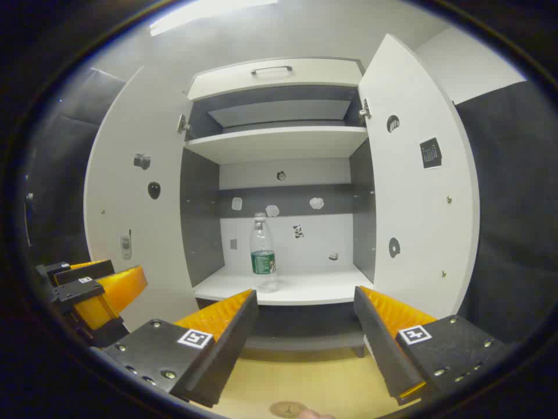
The distance between the lens and pixel (312, 98) is 47 cm.
Measured in 3D, the distance from pixel (339, 104) to pixel (171, 316) is 82 cm.
In this image, the depth of pixel (339, 104) is roughly 51 cm.
The distance from pixel (312, 98) to pixel (294, 117) is 16 cm.
The range from the camera to pixel (335, 327) is 47 cm.
The real-world distance between pixel (329, 146) and pixel (335, 327) is approximately 66 cm.
Measured from the camera, pixel (171, 316) is 29 cm away.
